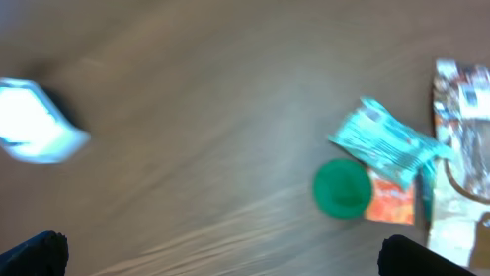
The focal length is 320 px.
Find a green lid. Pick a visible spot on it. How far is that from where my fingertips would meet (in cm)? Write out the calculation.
Where the fingertips would meet: pixel (229, 251), depth ~ 9.5 cm
Green lid: pixel (342, 188), depth ~ 35.5 cm
Ahead = object depth - fingertip depth = 35.5 - 9.5 = 26.0 cm
Right of the fingertips ~ 12.4 cm
Down from the fingertips ~ 2.6 cm
Total distance = sqrt(ahead**2 + right**2 + down**2) = sqrt(26.0**2 + 12.4**2 + 2.6**2) = 28.9 cm
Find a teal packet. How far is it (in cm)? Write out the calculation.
Location: (385, 143)
Opposite edges: (375, 170), (404, 125)
Size in pixels = sqrt((404 - 375)**2 + (170 - 125)**2) = 54 px
Actual size ~ 6.4 cm
Depth = focal length * actual size / size in pixels = 320 * 6.4 / 54 = 37.9 cm
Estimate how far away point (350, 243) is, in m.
0.422
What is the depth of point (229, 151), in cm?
48.7
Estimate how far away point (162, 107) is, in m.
0.530
